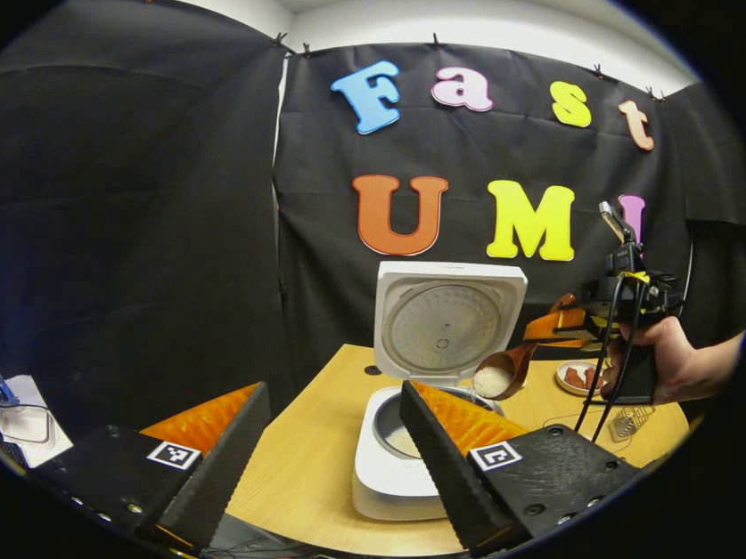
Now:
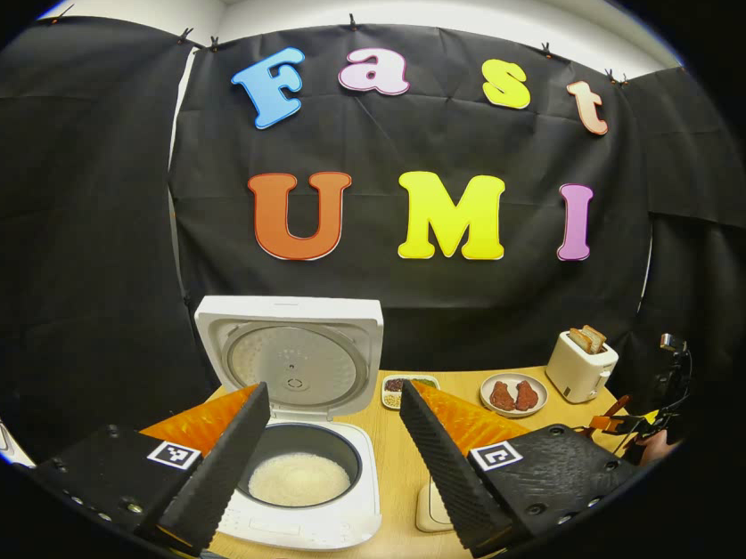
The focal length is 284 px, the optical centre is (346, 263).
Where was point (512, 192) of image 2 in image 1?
[580, 201]
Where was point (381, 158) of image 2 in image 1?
[471, 167]
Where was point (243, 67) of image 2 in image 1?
[341, 75]
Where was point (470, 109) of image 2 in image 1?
[543, 127]
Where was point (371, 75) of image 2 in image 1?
[459, 92]
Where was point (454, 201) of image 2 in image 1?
[534, 208]
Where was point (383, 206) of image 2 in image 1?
[474, 210]
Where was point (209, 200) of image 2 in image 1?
[312, 196]
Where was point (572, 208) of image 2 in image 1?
[629, 216]
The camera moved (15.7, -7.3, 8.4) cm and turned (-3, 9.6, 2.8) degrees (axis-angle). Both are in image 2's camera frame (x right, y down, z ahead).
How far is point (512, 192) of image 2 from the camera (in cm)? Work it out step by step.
In image 1: (580, 201)
Lens distortion: too large to triangulate
Estimated depth ≈ 73.3 cm
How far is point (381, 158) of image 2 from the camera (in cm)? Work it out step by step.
In image 1: (471, 167)
Lens distortion: too large to triangulate
Estimated depth ≈ 78.1 cm
